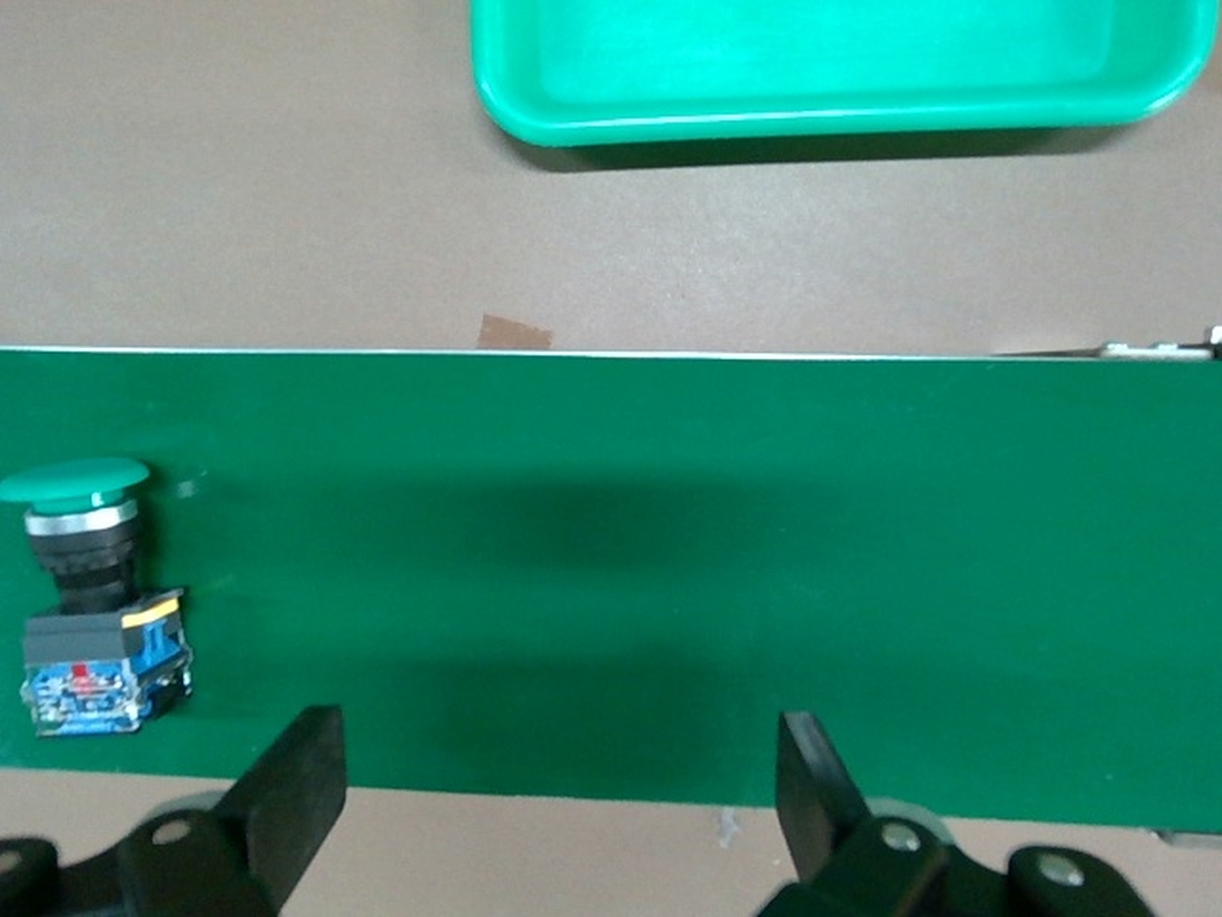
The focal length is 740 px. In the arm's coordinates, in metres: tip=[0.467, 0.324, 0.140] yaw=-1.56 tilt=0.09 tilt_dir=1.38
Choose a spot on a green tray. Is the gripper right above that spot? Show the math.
Green tray: at (562, 574)
Spot straight below the gripper: (600, 624)
Error right in the image ≈ -0.012 m
Error up in the image ≈ 0.016 m
Image right, in the arm's axes = (cos(yaw), sin(yaw)) = (cos(-1.56), sin(-1.56)) = (0.011, -1.000)
Image up, in the arm's axes = (-sin(yaw), cos(yaw)) = (1.000, 0.011)
Move = error right × image right + error up × image up = -0.012 × (0.011, -1.000) + 0.016 × (1.000, 0.011) = (0.016, 0.012) m
New position = tip + move = (0.467, 0.324) + (0.016, 0.012) = (0.483, 0.336) m
Distance to move = √(0.016² + 0.012²) = 0.02000 m
Lined up (within 0.02 m)? 0.02000 ≥ 0.02, so no
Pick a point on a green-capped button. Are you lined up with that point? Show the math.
Green-capped button: at (83, 486)
Spot straight below the gripper: (600, 624)
Error right in the image ≈ -0.156 m
Error up in the image ≈ 0.049 m
Image right, in the arm's axes = (cos(yaw), sin(yaw)) = (cos(-1.56), sin(-1.56)) = (0.011, -1.000)
Image up, in the arm's axes = (-sin(yaw), cos(yaw)) = (1.000, 0.011)
Move = error right × image right + error up × image up = -0.156 × (0.011, -1.000) + 0.049 × (1.000, 0.011) = (0.047, 0.157) m
New position = tip + move = (0.467, 0.324) + (0.047, 0.157) = (0.514, 0.481) m
Distance to move = √(0.047² + 0.157²) = 0.164 m
Lined up (within 0.02 m)? 0.164 ≥ 0.02, so no
